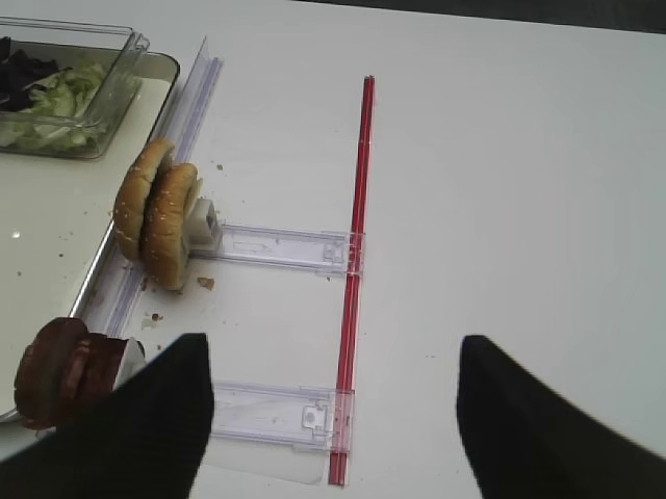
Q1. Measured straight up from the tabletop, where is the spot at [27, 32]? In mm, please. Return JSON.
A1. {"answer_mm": 42}

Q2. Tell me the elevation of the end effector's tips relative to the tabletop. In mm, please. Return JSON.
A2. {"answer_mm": 220}

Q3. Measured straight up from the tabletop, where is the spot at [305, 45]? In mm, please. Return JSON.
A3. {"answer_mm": 0}

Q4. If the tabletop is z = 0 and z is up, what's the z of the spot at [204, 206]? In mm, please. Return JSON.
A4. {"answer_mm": 44}

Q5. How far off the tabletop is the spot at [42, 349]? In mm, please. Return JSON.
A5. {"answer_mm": 74}

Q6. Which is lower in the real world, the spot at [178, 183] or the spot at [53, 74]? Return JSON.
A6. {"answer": "spot at [53, 74]"}

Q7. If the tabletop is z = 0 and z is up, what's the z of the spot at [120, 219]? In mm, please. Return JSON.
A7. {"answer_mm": 73}

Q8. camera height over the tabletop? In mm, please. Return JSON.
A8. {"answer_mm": 335}

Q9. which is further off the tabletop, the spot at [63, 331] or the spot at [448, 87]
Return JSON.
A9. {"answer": "spot at [63, 331]"}

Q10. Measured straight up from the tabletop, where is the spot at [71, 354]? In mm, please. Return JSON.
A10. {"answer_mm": 58}

